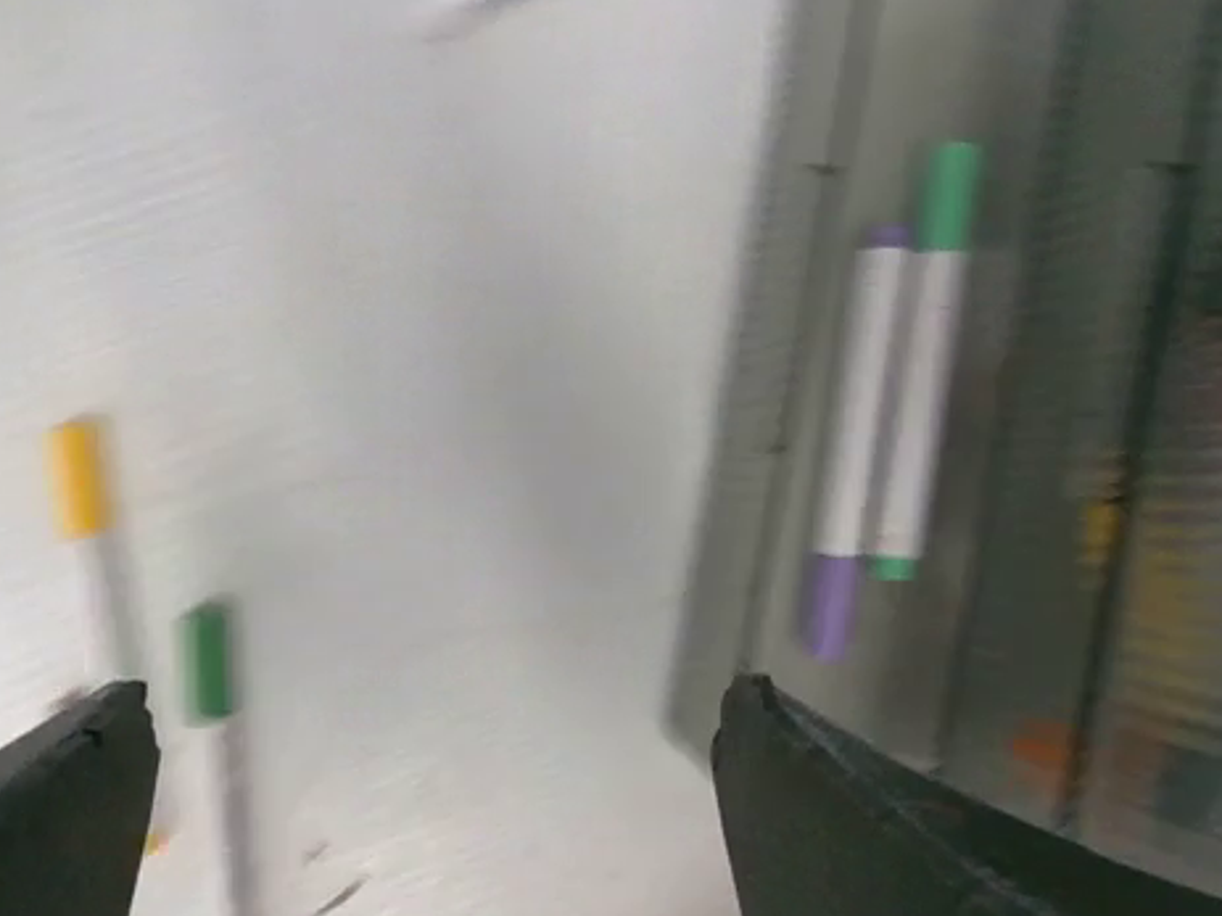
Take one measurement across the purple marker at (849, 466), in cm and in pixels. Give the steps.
Physical size: about 12.3 cm
Edges: (820, 658), (888, 225)
Size in pixels = sqrt((888 - 820)^2 + (658 - 225)^2) = 438 px
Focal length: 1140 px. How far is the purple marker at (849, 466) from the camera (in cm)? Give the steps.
Distance = focal length * physical size / size in pixels = 1140 * 12.3 / 438 = 32.0 cm
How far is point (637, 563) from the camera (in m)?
0.335
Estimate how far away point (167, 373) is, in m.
0.318
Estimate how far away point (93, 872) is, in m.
0.122
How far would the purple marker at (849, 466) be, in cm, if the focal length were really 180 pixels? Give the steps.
Distance = focal length * physical size / size in pixels = 180 * 12.3 / 438 = 5.1 cm
